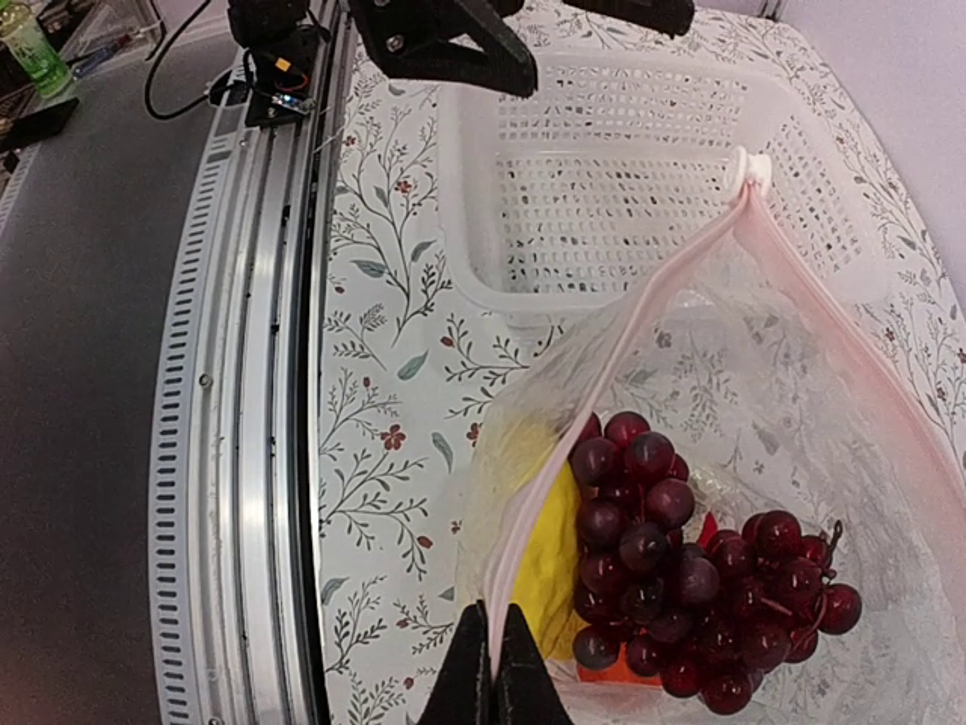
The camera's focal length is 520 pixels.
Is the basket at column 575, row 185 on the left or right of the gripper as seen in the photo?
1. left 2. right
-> 2
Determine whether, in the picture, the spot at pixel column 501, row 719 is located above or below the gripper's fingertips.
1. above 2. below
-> 2
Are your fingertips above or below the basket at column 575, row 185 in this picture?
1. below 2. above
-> 1
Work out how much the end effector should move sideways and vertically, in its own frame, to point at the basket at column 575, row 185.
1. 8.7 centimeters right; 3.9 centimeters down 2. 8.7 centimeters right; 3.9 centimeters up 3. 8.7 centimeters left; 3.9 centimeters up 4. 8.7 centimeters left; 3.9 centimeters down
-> 2
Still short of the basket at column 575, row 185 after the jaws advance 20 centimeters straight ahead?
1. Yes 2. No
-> 1
